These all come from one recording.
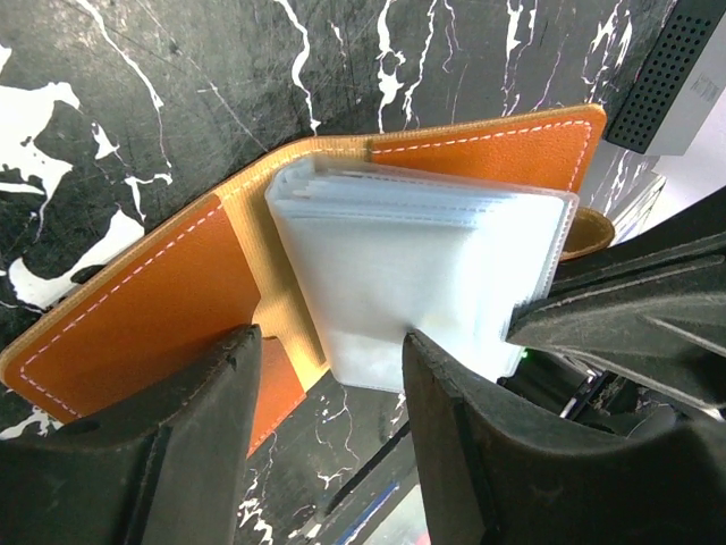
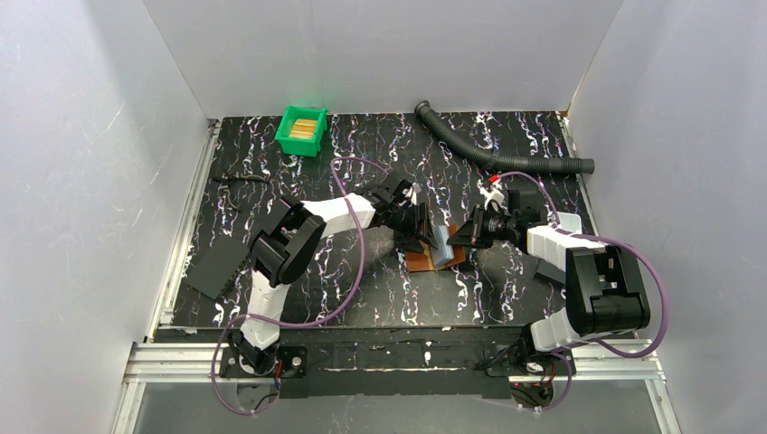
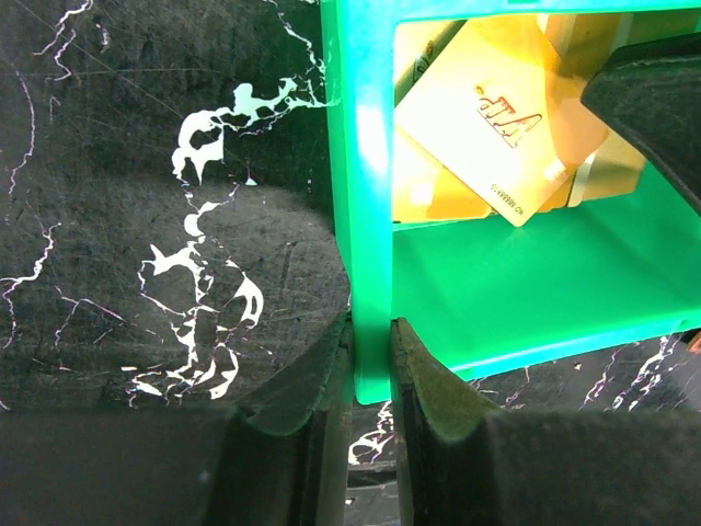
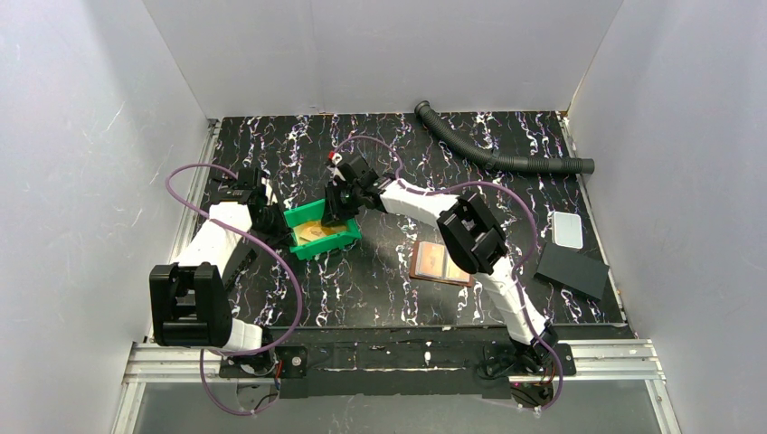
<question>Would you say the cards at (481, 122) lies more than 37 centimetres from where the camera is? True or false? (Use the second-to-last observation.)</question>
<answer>False.</answer>
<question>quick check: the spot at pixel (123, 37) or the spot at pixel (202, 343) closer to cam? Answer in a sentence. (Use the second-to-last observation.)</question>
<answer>The nearer one is the spot at pixel (123, 37).</answer>
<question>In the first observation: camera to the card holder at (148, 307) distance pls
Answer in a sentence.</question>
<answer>It's roughly 10.9 centimetres from the lens.</answer>
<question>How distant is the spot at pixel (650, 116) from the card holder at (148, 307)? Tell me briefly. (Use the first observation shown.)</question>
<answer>Approximately 32.3 centimetres.</answer>
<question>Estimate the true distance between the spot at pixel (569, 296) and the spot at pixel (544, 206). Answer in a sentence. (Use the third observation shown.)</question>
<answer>They're about 4.7 centimetres apart.</answer>
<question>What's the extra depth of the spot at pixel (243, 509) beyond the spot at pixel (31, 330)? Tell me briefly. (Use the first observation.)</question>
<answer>By about 12.1 centimetres.</answer>
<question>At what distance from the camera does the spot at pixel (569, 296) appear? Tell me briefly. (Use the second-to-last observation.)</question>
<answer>17.5 centimetres, roughly.</answer>
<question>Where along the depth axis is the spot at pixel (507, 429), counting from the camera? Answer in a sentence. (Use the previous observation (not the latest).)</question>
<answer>The spot at pixel (507, 429) sits about 3.2 centimetres away.</answer>
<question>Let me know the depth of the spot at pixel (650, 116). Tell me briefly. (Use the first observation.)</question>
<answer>Looks like 31.3 centimetres.</answer>
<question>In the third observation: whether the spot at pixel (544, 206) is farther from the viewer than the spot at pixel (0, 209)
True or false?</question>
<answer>True.</answer>
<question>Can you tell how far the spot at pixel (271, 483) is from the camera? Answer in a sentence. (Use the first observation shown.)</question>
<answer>It's about 22.3 centimetres away.</answer>
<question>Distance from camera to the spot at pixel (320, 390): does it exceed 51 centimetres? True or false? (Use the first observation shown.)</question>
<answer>False.</answer>
